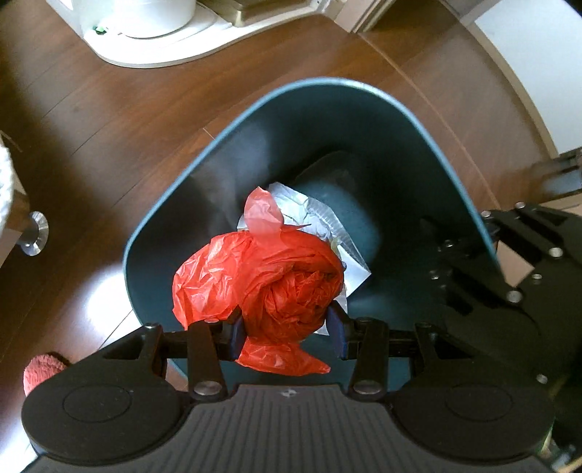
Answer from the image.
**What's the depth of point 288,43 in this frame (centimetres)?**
Around 57cm.

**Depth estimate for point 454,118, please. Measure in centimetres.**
Roughly 83cm.

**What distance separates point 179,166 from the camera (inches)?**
It's roughly 18in from the lens.

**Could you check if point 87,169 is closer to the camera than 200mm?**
No.

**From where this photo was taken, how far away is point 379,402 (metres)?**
The camera is 0.06m from point 379,402.

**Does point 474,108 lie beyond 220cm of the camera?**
No.

